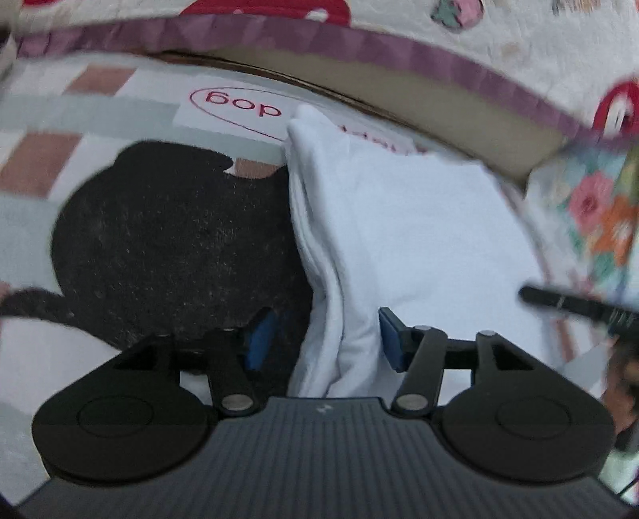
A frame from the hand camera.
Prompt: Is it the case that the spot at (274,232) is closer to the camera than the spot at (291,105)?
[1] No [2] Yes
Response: 2

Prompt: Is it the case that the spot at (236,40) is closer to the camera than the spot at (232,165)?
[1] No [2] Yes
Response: 1

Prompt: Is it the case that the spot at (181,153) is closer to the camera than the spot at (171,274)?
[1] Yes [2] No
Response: 2

